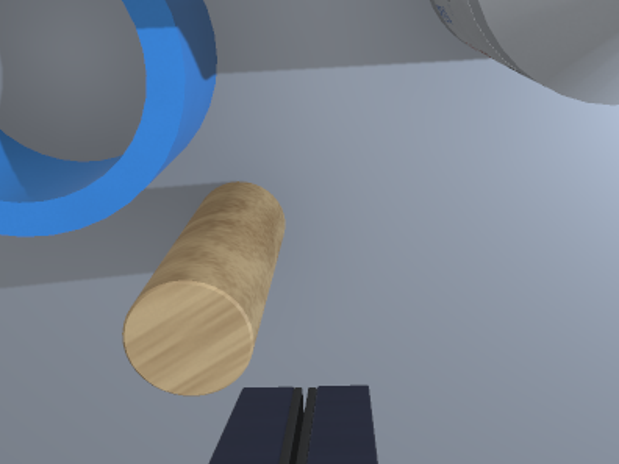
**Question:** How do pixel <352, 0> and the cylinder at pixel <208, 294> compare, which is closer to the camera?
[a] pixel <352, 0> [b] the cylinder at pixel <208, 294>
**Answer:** [b]

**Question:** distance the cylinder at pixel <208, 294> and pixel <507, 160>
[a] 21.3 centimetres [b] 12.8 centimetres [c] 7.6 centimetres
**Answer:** [b]

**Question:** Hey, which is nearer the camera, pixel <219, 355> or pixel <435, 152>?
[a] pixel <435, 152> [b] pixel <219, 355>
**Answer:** [b]

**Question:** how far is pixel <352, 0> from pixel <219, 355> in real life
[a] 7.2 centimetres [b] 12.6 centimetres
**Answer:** [b]

